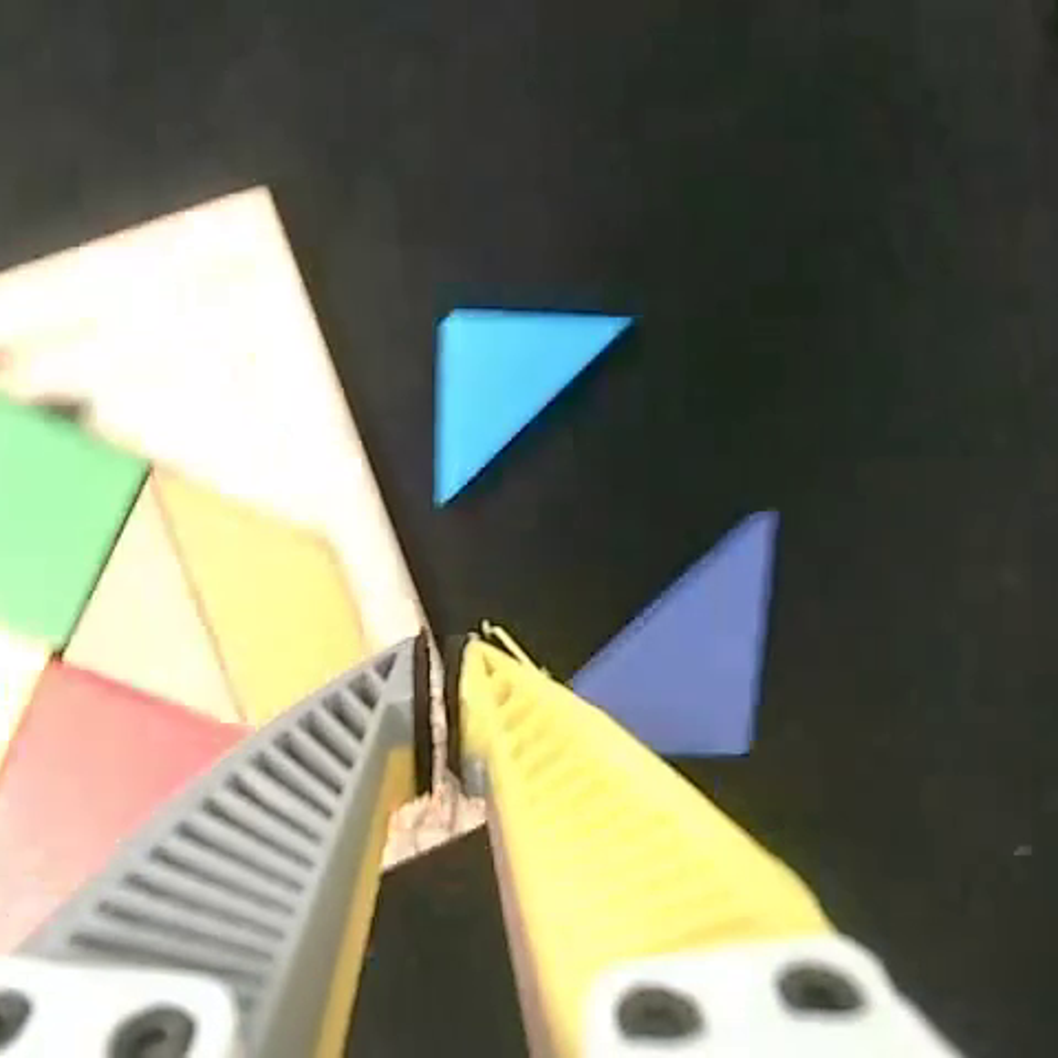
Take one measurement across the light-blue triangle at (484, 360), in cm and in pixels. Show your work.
Physical size ≈ 2.6 cm
Edge pixels: (443, 317), (538, 415)
Size in the image = sqrt((538 - 443)^2 + (415 - 317)^2) = 136 px
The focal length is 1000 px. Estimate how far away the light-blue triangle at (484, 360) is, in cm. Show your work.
Depth = focal length * physical size / size in the image = 1000 * 2.6 / 136 = 19.1 cm
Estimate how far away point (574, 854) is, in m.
0.10
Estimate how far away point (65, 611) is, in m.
0.18
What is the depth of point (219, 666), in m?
0.18
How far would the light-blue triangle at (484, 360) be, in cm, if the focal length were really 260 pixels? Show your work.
Depth = focal length * physical size / size in the image = 260 * 2.6 / 136 = 5.0 cm
